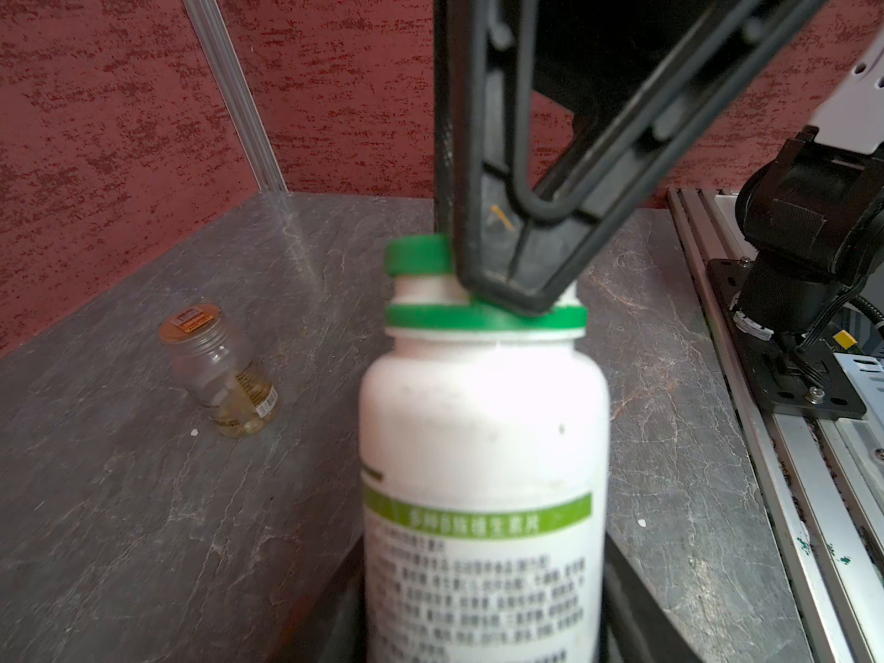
* **the jar at (219,371) longest visible dimension:** 0.10 m.
* **camera-to-white bottle distance:** 0.06 m.
* **nearer to lens (the jar at (219,371) / the green cap at (421,254)):** The green cap.
* **measured distance the green cap at (421,254) to the jar at (219,371):** 0.27 m.
